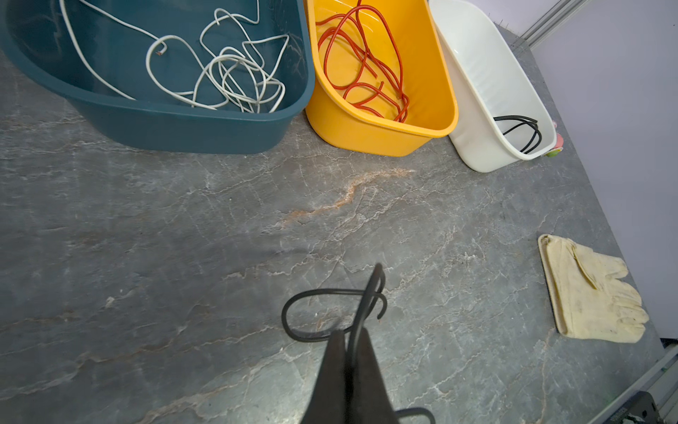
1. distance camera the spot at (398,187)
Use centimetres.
27.6 centimetres
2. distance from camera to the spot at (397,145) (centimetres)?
24.4 centimetres
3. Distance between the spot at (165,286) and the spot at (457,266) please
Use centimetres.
27.7 centimetres
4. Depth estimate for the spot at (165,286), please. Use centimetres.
16.1 centimetres
